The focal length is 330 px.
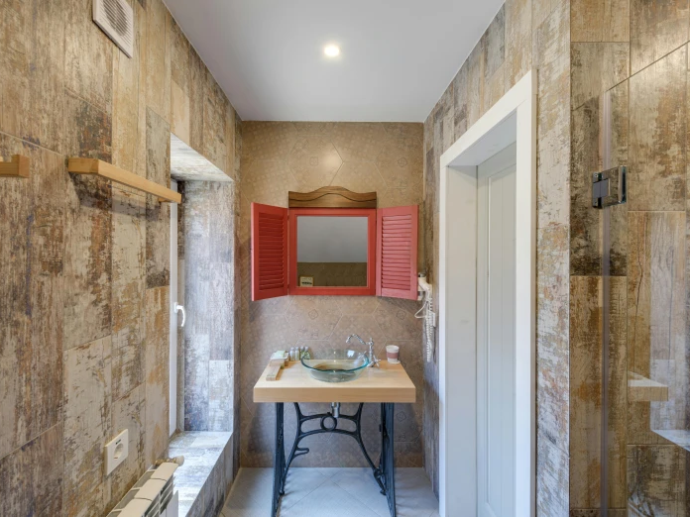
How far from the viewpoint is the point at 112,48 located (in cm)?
98

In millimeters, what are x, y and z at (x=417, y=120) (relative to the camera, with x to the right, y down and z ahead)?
(535, -1021, 2477)

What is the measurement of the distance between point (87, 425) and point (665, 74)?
5.43 ft

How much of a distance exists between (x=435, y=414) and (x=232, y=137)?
226 cm

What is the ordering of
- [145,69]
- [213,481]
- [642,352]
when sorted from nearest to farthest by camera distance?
[642,352] → [145,69] → [213,481]

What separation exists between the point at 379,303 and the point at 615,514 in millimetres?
1705

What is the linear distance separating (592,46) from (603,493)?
1.21m

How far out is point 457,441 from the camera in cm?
196

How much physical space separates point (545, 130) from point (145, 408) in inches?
64.0

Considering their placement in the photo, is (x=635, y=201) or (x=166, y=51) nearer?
(x=635, y=201)

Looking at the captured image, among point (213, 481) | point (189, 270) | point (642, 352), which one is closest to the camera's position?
point (642, 352)

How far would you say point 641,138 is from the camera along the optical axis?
0.84m

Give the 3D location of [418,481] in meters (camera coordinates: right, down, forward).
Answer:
(0.51, 1.55, 2.33)

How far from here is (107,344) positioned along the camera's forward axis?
0.96 metres

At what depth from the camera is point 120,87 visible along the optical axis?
3.33ft

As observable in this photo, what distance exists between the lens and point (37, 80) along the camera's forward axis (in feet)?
2.38

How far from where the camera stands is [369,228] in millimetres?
2473

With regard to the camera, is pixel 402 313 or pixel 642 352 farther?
pixel 402 313

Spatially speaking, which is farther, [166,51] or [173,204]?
[173,204]

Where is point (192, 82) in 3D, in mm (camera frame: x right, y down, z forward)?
(-731, -843, 1567)

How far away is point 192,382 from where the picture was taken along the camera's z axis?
215 cm

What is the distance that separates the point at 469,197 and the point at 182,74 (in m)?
1.62

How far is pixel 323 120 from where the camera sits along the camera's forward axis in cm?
245
